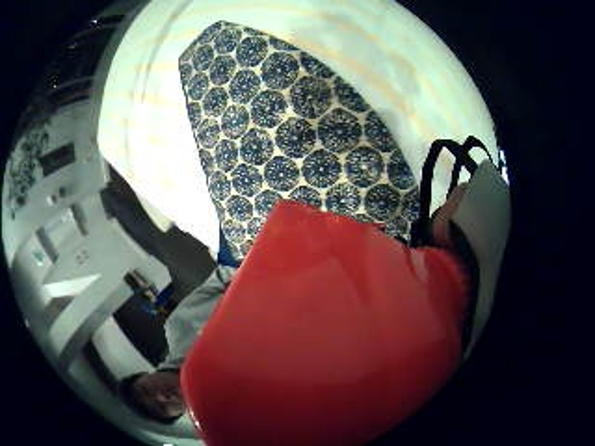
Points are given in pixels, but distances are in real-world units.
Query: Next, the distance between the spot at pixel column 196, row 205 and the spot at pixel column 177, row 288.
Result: Best guess: 280.0cm.
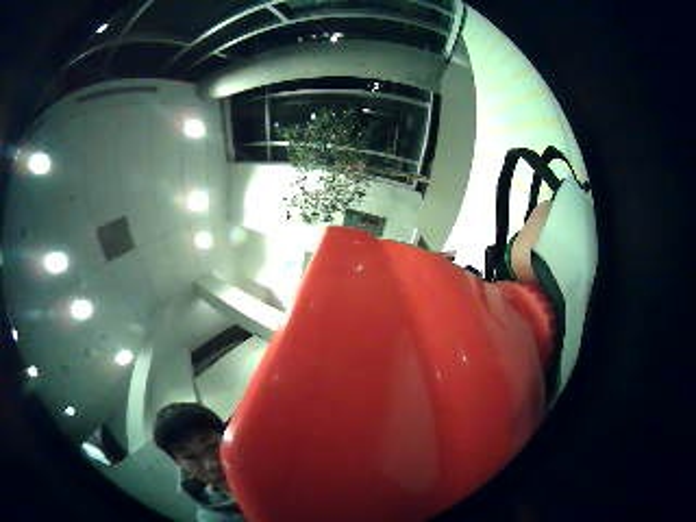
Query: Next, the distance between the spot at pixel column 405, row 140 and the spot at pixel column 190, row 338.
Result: Best guess: 717.1cm.
